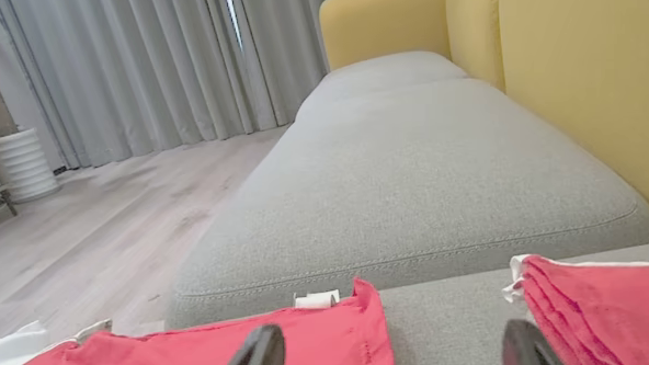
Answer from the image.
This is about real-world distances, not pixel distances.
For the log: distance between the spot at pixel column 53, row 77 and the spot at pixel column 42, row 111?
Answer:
Close to 0.24 m.
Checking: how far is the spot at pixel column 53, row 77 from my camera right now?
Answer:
The spot at pixel column 53, row 77 sits about 3.81 m away.
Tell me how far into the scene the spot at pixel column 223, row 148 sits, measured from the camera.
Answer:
Estimated at 3.39 m.
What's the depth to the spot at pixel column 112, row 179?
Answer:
The depth is 3.29 m.
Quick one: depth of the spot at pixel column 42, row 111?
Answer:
Around 3.88 m.
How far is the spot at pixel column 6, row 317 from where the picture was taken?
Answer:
Close to 1.60 m.
